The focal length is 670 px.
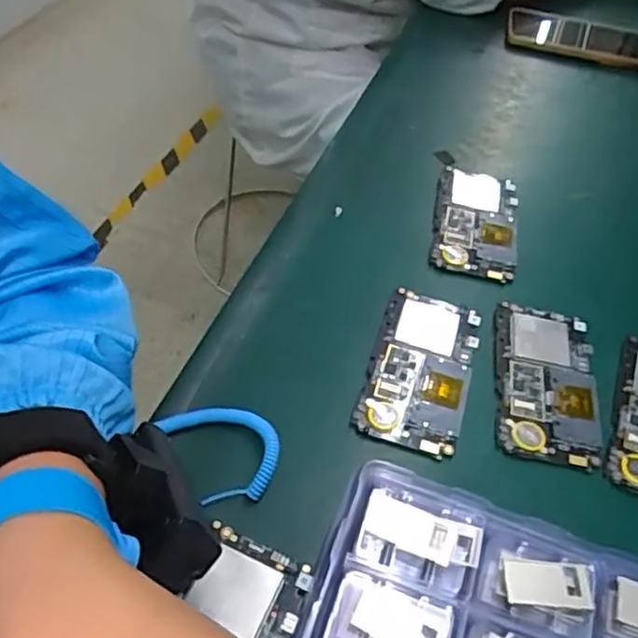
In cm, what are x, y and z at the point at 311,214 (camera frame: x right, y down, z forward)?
(-0.6, -8.6, 55.6)

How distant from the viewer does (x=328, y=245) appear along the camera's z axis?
53.7 cm

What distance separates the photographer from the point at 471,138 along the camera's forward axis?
64.4 centimetres

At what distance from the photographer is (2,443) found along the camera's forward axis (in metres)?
0.237

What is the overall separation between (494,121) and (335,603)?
508 mm

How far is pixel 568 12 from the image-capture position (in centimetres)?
82.8

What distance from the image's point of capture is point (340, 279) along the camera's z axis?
50.7 cm

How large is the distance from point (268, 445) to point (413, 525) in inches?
3.83

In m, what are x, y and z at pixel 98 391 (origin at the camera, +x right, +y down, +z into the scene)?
(-0.093, 0.031, 0.286)

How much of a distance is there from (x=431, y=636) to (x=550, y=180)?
42.6 centimetres

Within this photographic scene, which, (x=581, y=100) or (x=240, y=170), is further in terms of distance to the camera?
(x=240, y=170)

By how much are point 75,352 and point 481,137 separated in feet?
1.602

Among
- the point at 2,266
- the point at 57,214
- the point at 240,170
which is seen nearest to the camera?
the point at 2,266

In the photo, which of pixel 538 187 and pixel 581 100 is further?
pixel 581 100

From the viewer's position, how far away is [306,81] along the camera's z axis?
915mm

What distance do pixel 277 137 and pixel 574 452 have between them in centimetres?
71.0

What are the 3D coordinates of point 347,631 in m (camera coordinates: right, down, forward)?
(0.014, 0.148, 0.321)

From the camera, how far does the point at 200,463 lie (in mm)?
392

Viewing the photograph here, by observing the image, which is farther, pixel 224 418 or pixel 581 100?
pixel 581 100

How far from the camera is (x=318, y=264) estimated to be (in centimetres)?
51.7

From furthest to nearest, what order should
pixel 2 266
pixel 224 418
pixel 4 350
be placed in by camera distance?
pixel 224 418
pixel 2 266
pixel 4 350

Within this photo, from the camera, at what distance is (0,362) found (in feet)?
0.866

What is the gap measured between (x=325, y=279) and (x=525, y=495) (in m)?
0.206
